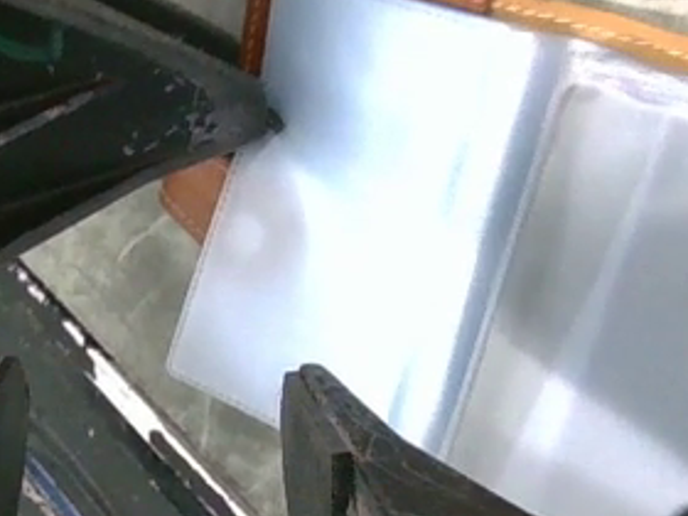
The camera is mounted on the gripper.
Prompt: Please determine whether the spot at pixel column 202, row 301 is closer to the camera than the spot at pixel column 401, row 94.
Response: No

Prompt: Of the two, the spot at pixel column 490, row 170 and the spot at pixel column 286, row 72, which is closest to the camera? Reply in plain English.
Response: I'd say the spot at pixel column 490, row 170.

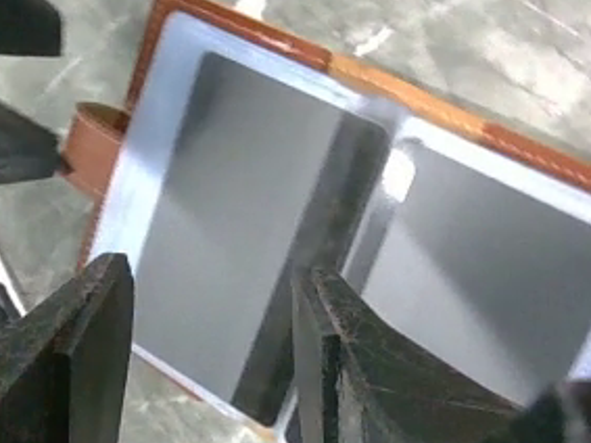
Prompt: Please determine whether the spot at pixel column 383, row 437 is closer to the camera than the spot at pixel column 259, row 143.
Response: Yes

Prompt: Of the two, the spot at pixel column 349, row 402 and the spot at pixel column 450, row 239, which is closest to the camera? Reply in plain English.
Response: I'd say the spot at pixel column 349, row 402.

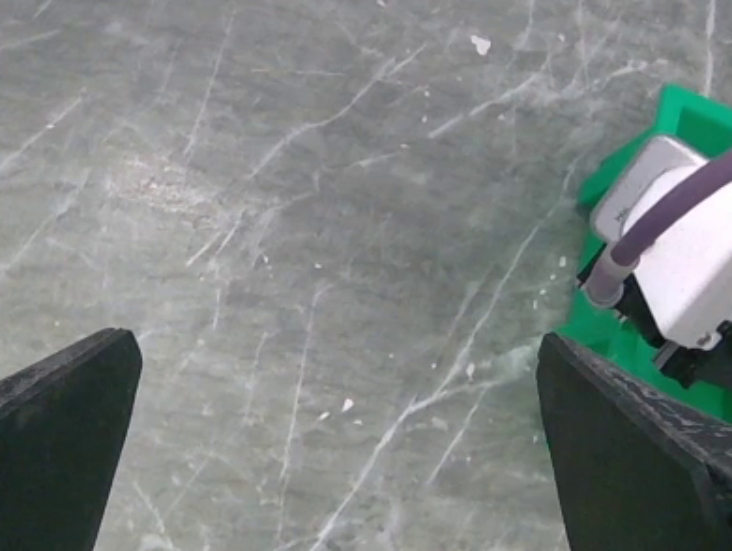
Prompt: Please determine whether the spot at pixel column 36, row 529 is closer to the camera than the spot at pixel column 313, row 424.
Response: Yes

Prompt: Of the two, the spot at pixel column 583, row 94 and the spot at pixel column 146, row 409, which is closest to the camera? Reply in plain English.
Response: I'd say the spot at pixel column 146, row 409.

